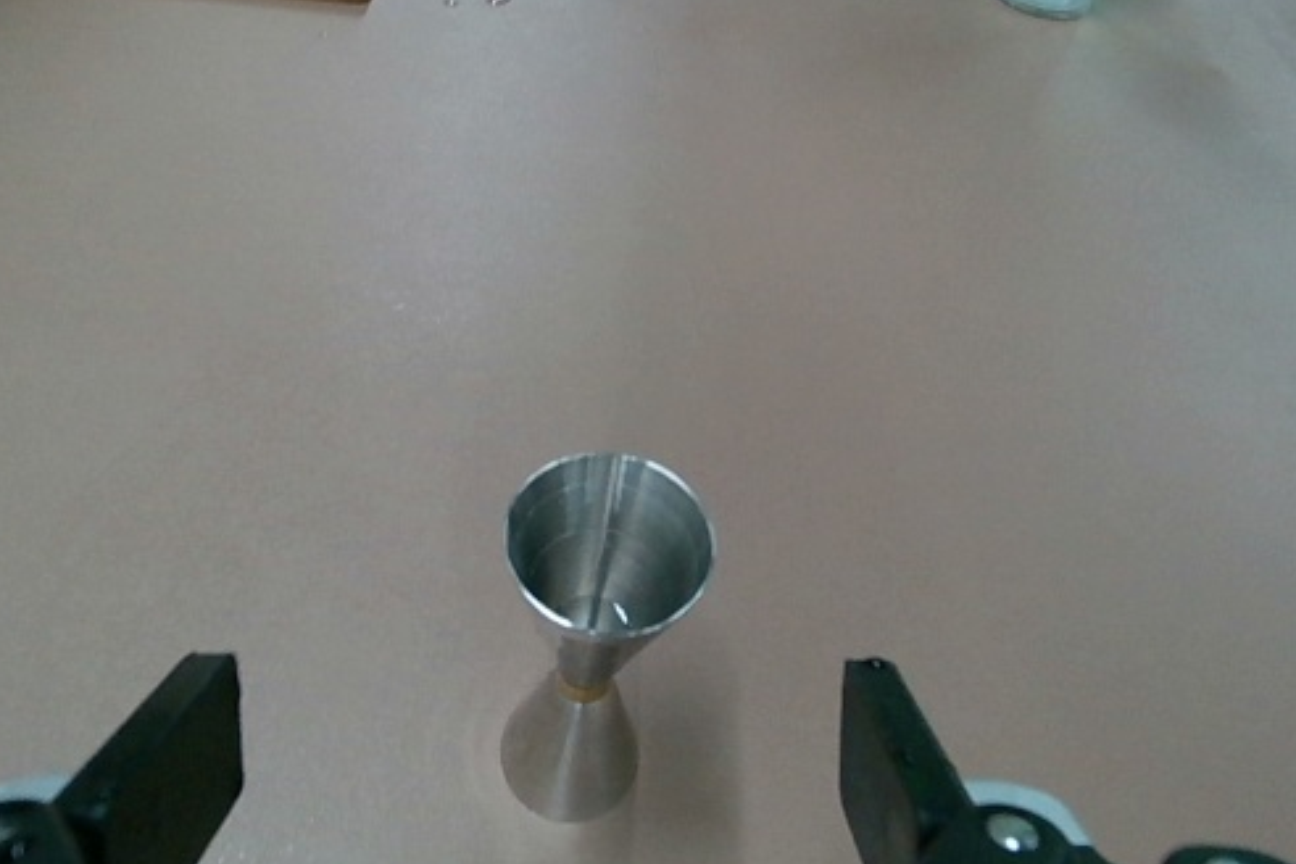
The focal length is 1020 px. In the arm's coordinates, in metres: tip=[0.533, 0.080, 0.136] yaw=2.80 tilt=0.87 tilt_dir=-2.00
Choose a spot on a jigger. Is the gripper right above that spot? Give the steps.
Jigger: at (609, 533)
Going straight down, the gripper lands: below the image
Offset right in the image ≈ 0.016 m
Offset up in the image ≈ 0.063 m
Image right, in the arm's axes = (cos(yaw), sin(yaw)) = (cos(2.80), sin(2.80)) = (-0.942, 0.335)
Image up, in the arm's axes = (-sin(yaw), cos(yaw)) = (-0.335, -0.942)
Move = offset right * image right + offset up * image up = 0.016 * (-0.942, 0.335) + 0.063 * (-0.335, -0.942) = (-0.036, -0.054) m
Target = tip + move = (0.533, 0.080) + (-0.036, -0.054) = (0.497, 0.026) m
Length of the move = sqrt((-0.036)^2 + (-0.054)^2) = 0.065 m
Lined up (within 0.02 m)? 0.065 >= 0.02, so no
